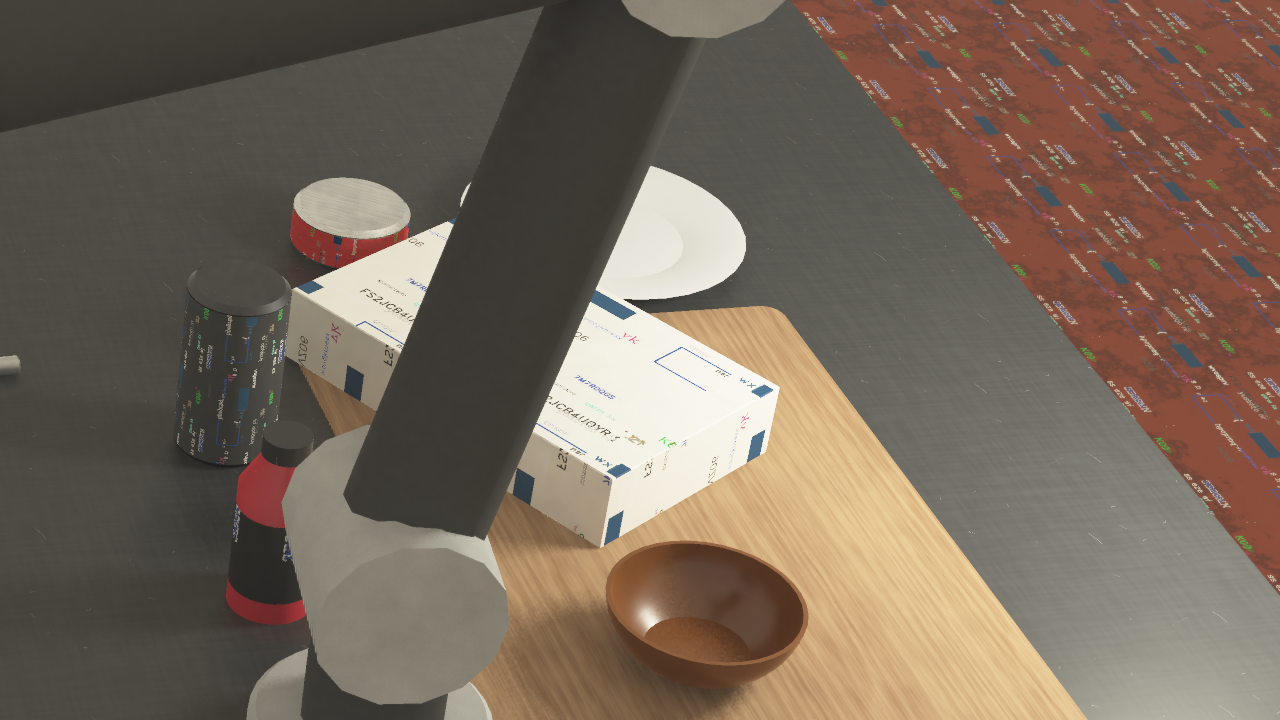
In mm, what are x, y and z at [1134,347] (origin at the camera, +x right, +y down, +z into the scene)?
(616, -16, 3786)

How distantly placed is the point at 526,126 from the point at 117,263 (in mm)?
716

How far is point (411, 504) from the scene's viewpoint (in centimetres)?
160.1

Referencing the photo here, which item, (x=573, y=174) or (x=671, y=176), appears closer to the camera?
(x=573, y=174)

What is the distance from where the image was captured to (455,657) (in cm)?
163.7

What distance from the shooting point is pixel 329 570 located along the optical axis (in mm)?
1604

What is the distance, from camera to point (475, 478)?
159.6cm

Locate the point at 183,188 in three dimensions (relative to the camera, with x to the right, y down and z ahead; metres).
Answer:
(-0.339, -0.127, 2.258)

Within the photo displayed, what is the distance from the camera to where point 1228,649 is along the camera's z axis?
1.97 metres

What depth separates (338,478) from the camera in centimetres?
164.9

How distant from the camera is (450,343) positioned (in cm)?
156.2

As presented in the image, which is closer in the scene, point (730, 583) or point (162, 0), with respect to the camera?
point (162, 0)

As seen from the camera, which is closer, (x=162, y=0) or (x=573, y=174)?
(x=162, y=0)

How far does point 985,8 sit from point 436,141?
233.8cm

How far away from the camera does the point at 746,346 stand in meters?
2.19

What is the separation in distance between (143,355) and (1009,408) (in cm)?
61.3

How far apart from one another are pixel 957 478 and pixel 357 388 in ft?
1.36

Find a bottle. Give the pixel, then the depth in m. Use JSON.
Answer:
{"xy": [263, 530], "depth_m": 1.794}
